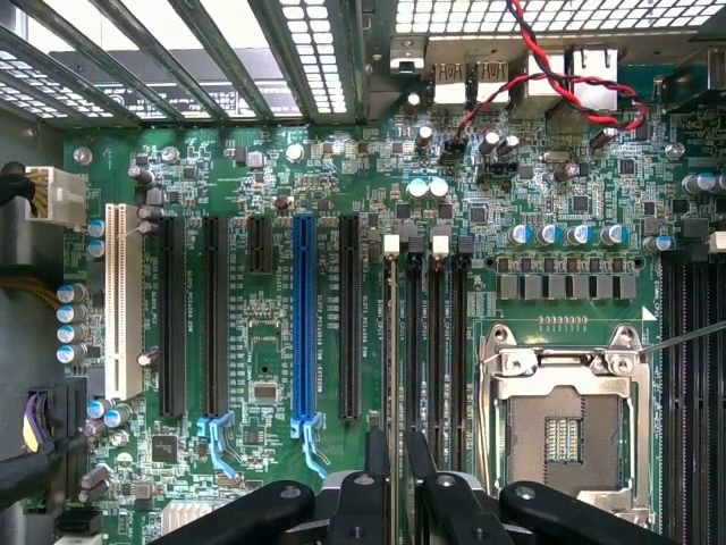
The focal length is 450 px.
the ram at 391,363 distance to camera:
20.0 centimetres
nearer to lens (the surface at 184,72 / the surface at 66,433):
the surface at 184,72
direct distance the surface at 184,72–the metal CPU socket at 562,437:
21.4 centimetres
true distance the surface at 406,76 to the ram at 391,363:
12.6 centimetres
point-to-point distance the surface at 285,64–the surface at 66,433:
17.9 centimetres
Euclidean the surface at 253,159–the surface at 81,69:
9.5 centimetres
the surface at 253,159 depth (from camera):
20.5 centimetres
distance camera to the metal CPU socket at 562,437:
19.9 centimetres
